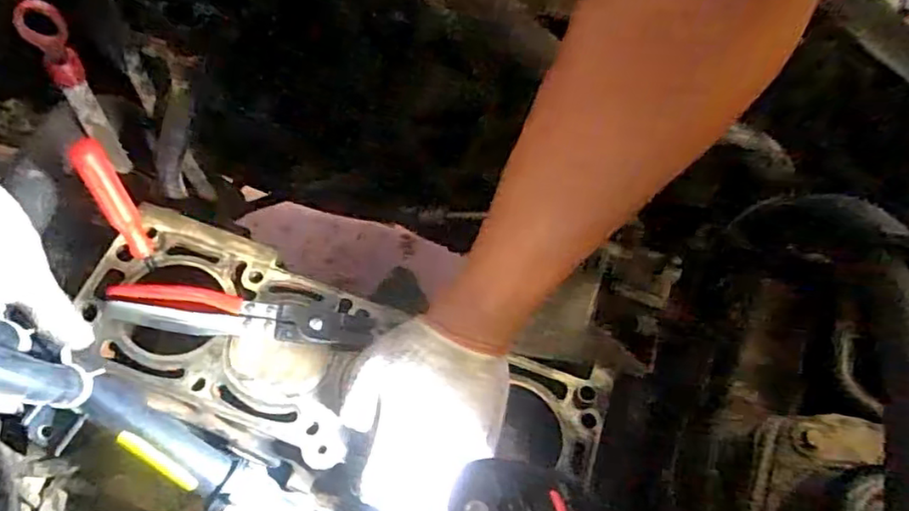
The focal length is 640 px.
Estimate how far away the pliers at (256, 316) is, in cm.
50.1
